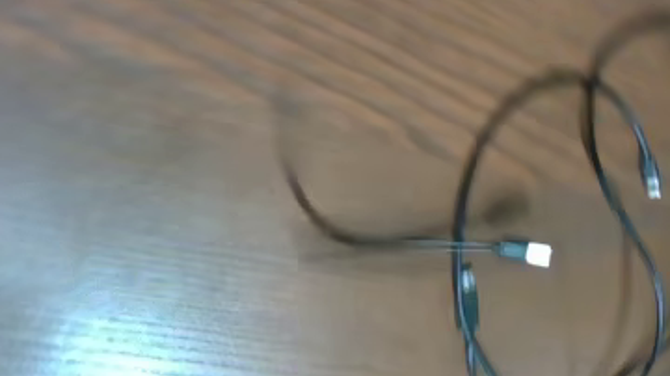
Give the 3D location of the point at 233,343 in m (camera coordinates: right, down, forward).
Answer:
(-0.055, 0.086, 0.342)

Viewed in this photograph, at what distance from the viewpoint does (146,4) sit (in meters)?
0.296

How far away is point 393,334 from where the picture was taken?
14.74 inches

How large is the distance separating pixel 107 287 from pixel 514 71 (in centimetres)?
25.9

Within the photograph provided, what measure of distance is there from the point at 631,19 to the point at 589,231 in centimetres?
14.8

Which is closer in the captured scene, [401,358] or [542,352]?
[401,358]

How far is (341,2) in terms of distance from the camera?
0.324m

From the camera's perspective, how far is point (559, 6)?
1.205ft

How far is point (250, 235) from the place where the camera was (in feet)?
1.091

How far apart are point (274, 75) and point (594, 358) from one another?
1.048ft

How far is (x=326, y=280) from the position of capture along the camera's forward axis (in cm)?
35.2

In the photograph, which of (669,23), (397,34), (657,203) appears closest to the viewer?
(397,34)

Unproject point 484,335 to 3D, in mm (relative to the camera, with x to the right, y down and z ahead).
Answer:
(102, 101, 398)

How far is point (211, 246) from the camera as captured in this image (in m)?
0.327

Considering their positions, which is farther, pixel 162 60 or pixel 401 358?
pixel 401 358

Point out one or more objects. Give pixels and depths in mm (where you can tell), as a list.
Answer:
- tabletop (101, 107): 298 mm
- black cables (462, 287)

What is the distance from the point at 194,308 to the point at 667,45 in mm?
355

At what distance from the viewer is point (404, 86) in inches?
13.57
